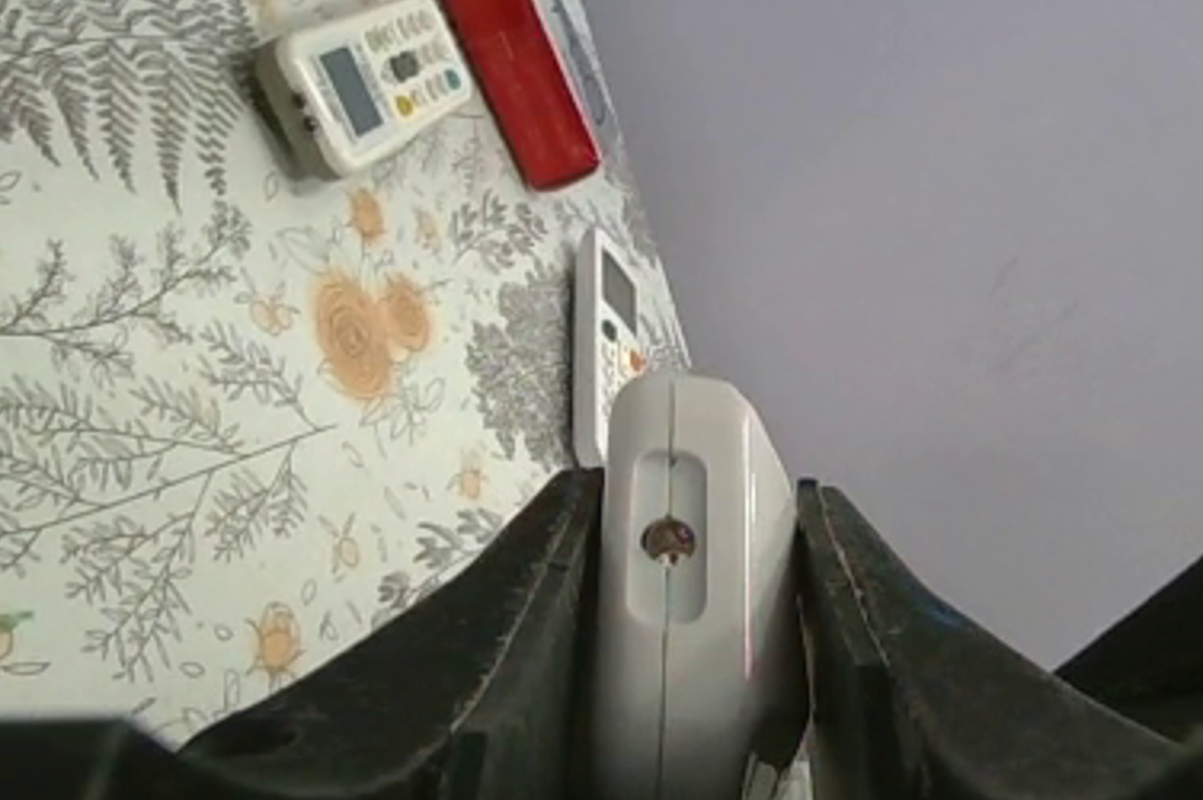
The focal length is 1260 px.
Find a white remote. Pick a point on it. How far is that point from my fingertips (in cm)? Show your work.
Where the fingertips would meet: at (702, 509), depth ≈ 14.9 cm
White remote: at (359, 81), depth ≈ 43.3 cm
Ahead = object depth - fingertip depth = 43.3 - 14.9 = 28.4 cm
Right of the fingertips ≈ -12.1 cm
Down from the fingertips ≈ -11.3 cm
Distance = √(ahead² + right² + down²) = √(28.4² + (-12.1)² + (-11.3)²) = 32.9 cm
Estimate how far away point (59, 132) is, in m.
0.319
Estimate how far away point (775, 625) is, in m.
0.121
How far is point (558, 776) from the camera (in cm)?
10.0
